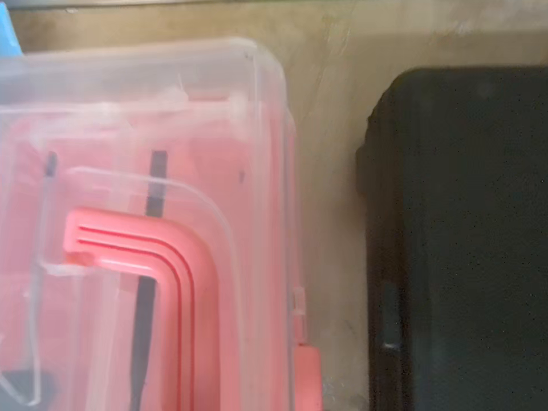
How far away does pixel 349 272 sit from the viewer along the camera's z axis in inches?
10.00

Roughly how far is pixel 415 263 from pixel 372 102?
0.131 meters

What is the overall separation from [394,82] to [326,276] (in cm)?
10.9

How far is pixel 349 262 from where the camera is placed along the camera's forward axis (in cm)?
25.6

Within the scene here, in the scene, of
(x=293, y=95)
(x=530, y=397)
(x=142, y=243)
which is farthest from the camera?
(x=293, y=95)

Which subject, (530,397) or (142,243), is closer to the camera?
(142,243)

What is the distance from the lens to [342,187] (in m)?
0.269

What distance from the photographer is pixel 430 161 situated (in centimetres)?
20.7

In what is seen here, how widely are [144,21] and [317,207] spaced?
19.5 cm

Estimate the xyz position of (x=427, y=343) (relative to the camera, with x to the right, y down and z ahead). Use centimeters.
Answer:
(6.4, 5.7, 18.5)

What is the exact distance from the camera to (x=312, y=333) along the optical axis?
242 millimetres

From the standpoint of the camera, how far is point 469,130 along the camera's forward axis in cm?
21.3

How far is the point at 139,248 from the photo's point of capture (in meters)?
0.120

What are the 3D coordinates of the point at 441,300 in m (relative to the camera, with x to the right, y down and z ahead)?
(0.071, 0.040, 0.189)

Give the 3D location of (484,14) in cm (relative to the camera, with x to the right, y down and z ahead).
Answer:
(14.1, -12.4, 31.6)

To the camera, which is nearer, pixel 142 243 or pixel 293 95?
pixel 142 243

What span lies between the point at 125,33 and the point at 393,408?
11.68 inches

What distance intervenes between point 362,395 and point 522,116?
0.515ft

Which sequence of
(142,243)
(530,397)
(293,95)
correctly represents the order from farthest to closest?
(293,95), (530,397), (142,243)

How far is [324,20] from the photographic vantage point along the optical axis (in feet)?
1.014

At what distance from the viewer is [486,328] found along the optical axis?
18.8cm

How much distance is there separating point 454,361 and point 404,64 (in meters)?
0.193
